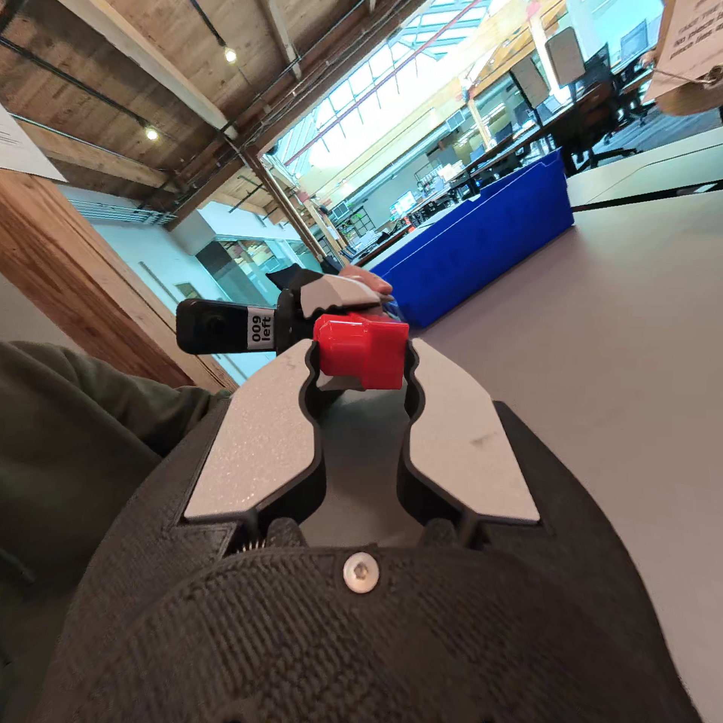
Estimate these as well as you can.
depth to the block at pixel column 362, row 354 ... 0.14 meters
closer: point column 494, row 295 or point column 606, row 89 ... point column 494, row 295
the block at pixel column 362, row 354 ↔ point column 69, row 73 distance ... 4.40 meters
